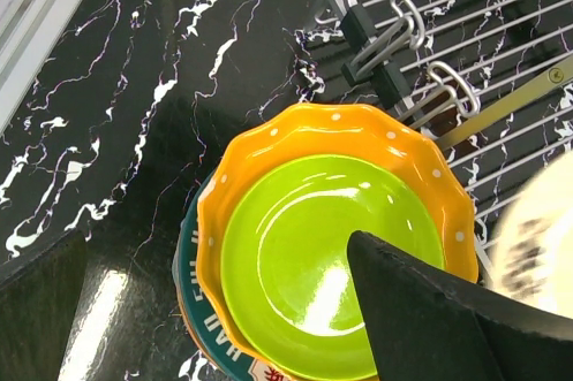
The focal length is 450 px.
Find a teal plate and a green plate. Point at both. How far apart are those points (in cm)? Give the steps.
Teal plate: pixel (254, 374), depth ≈ 30.0 cm
Green plate: pixel (287, 284), depth ≈ 29.7 cm
Gap in the image plane ≈ 6.5 cm
Depth gap = 30.0 − 29.7 = 0.3 cm
Distance = √(gap in the image plane² + depth gap²) = √(6.5² + 0.3²) = 6.5 cm
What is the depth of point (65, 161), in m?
0.40
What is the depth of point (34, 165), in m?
0.39
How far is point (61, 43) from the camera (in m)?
0.42
